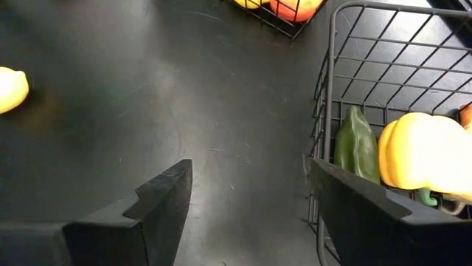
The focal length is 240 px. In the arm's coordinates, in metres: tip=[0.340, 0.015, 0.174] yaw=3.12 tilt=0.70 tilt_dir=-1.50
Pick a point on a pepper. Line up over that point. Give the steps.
Pepper: pixel (356, 151)
Spot straight below the gripper: (255, 200)
Gap right in the image ~ 0.108 m
Gap up in the image ~ 0.048 m
Image right, in the arm's axes = (cos(yaw), sin(yaw)) = (cos(3.12), sin(3.12)) = (-1.000, 0.022)
Image up, in the arm's axes = (-sin(yaw), cos(yaw)) = (-0.022, -1.000)
Move = gap right * image right + gap up * image up = 0.108 * (-1.000, 0.022) + 0.048 * (-0.022, -1.000) = (-0.109, -0.046) m
Goal = tip + move = (0.340, 0.015) + (-0.109, -0.046) = (0.231, -0.031) m
Length of the move = sqrt((-0.109)**2 + (-0.046)**2) = 0.118 m
Lined up to begin with (within 0.02 m)? 0.118 >= 0.02, so no
